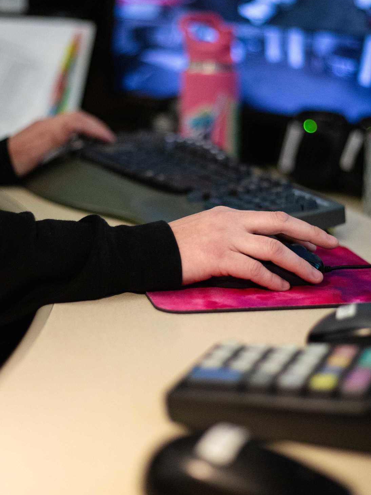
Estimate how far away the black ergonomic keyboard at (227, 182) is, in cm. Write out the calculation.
Opposite edges: (84, 145), (344, 217)
Real size ≈ 29.8 cm
Apparent size = √((344 − 84)² + (217 − 145)²) = 270 px
Focal length ≈ 1460 px
Distance = focal length × real size ÷ apparent size = 1460 × 29.8 ÷ 270 = 161.1 cm
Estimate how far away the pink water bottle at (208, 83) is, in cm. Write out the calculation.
Opposite edges: (207, 12), (207, 141)
Real size ≈ 16.8 cm
Apparent size = 141 − 12 = 129 px
Distance = focal length × real size ÷ apparent size = 1460 × 16.8 ÷ 129 = 190.1 cm
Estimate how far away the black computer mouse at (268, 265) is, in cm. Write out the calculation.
Opposite edges: (190, 285), (325, 266)
Real size ≈ 12.6 cm
Apparent size = √((325 − 190)² + (285 − 266)²) = 136 px
Distance = focal length × real size ÷ apparent size = 1460 × 12.6 ÷ 136 = 135.3 cm
